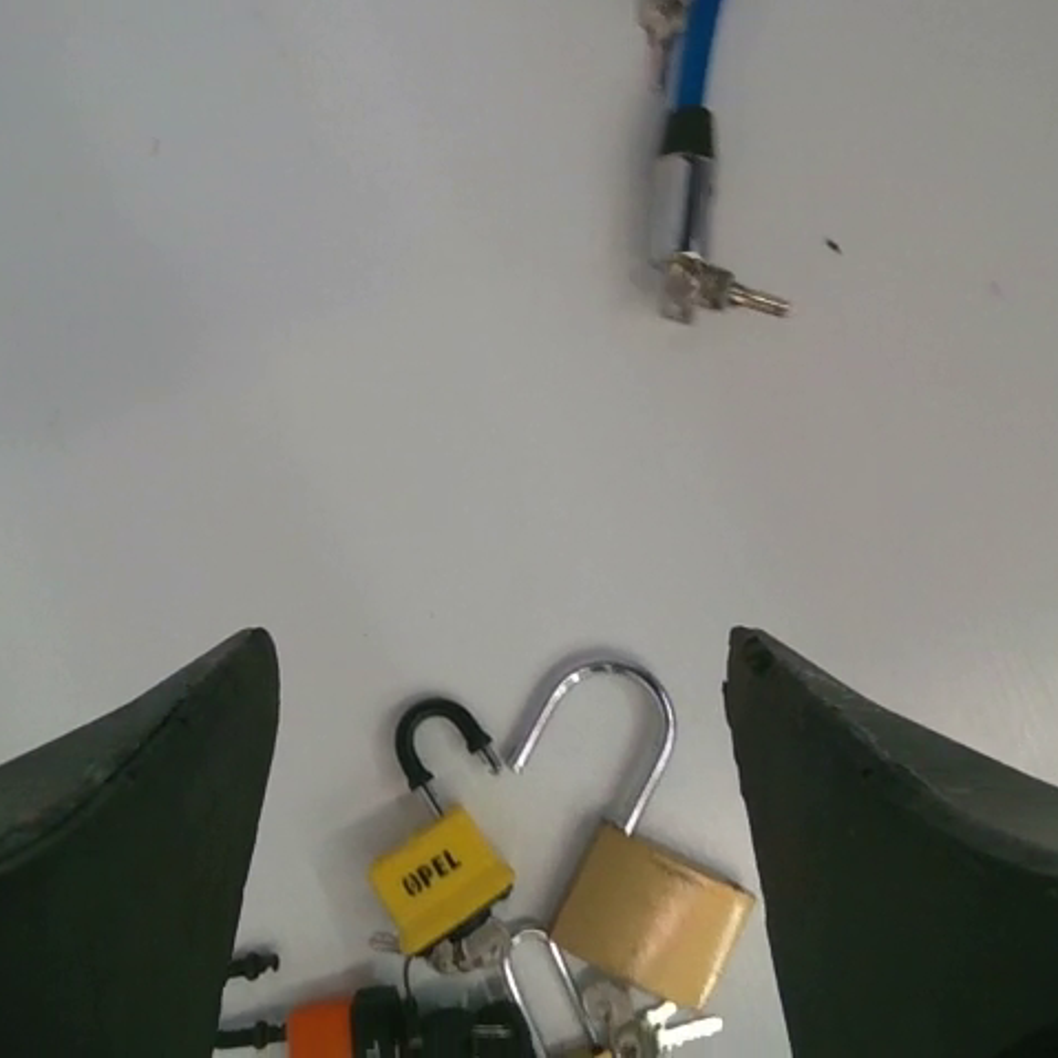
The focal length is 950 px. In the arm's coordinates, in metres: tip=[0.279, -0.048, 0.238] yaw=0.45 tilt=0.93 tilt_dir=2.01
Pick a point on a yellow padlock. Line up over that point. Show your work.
Yellow padlock: at (445, 875)
Spot straight below the gripper: (499, 605)
Error right in the image ~ -0.020 m
Error up in the image ~ -0.099 m
Image right, in the arm's axes = (cos(yaw), sin(yaw)) = (cos(0.45), sin(0.45)) = (0.900, 0.435)
Image up, in the arm's axes = (-sin(yaw), cos(yaw)) = (-0.435, 0.900)
Move = error right * image right + error up * image up = -0.020 * (0.900, 0.435) + (-0.099) * (-0.435, 0.900) = (0.025, -0.098) m
Goal = tip + move = (0.279, -0.048) + (0.025, -0.098) = (0.304, -0.146) m
Distance to move = sqrt(0.025**2 + (-0.098)**2) = 0.101 m
Already lined up (within 0.02 m)? 0.101 >= 0.02, so no
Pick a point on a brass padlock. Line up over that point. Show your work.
Brass padlock: at (652, 913)
Spot straight below the gripper: (499, 605)
Error right in the image ~ 0.058 m
Error up in the image ~ -0.118 m
Image right, in the arm's axes = (cos(yaw), sin(yaw)) = (cos(0.45), sin(0.45)) = (0.900, 0.435)
Image up, in the arm's axes = (-sin(yaw), cos(yaw)) = (-0.435, 0.900)
Move = error right * image right + error up * image up = 0.058 * (0.900, 0.435) + (-0.118) * (-0.435, 0.900) = (0.104, -0.081) m
Goal = tip + move = (0.279, -0.048) + (0.104, -0.081) = (0.383, -0.129) m
Distance to move = sqrt(0.104**2 + (-0.081)**2) = 0.132 m
Already lined up (within 0.02 m)? 0.132 >= 0.02, so no
